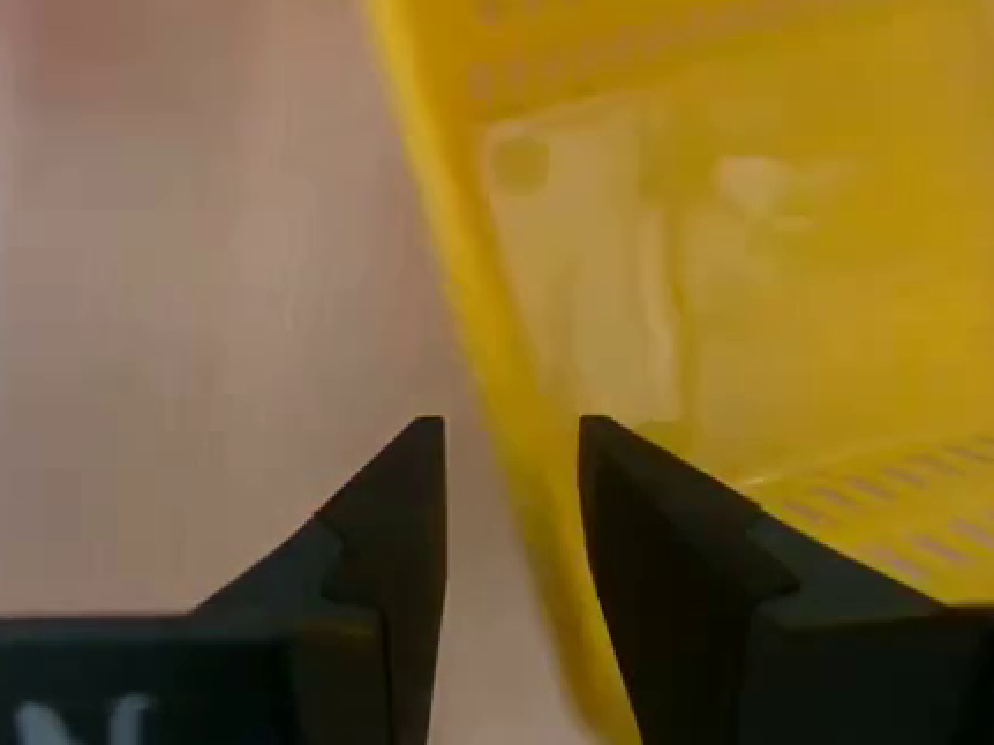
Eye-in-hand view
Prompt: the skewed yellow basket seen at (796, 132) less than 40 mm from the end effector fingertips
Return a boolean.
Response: False

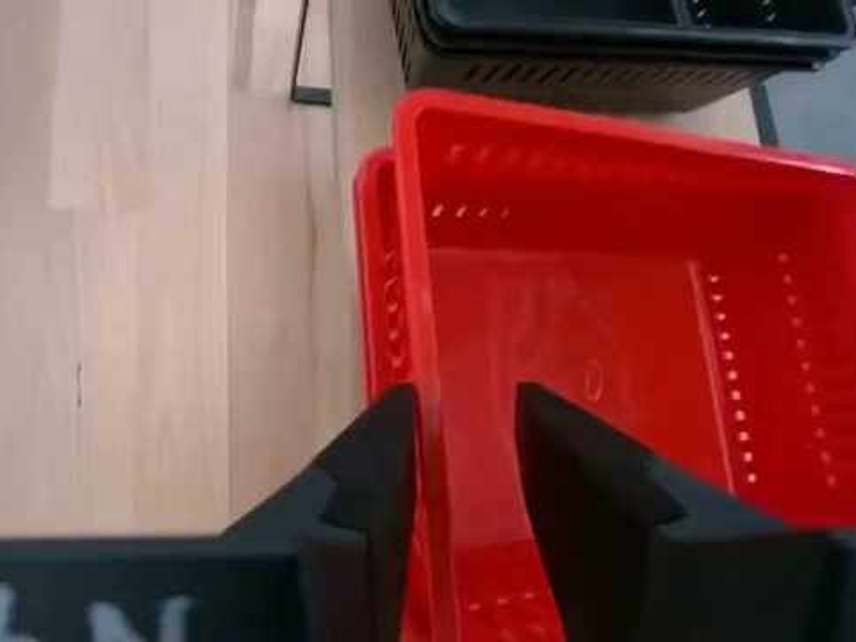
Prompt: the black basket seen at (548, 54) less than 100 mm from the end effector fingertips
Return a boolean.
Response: False

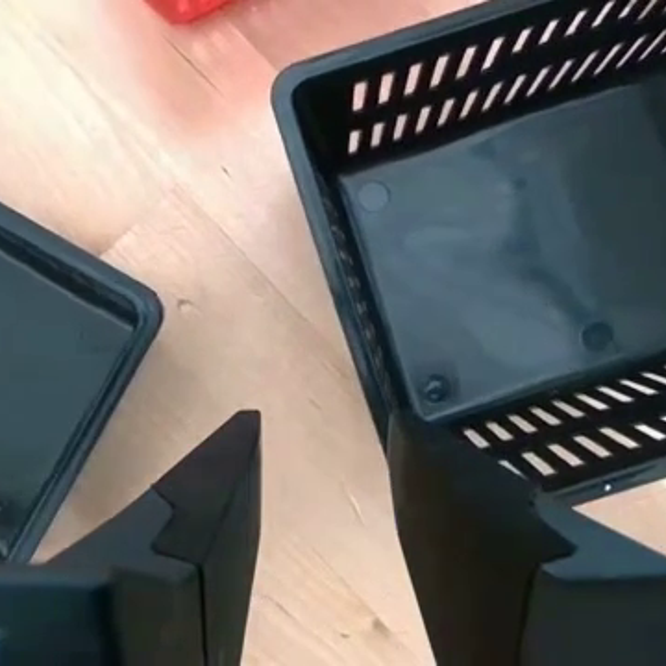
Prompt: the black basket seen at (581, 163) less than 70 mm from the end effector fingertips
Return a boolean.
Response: False

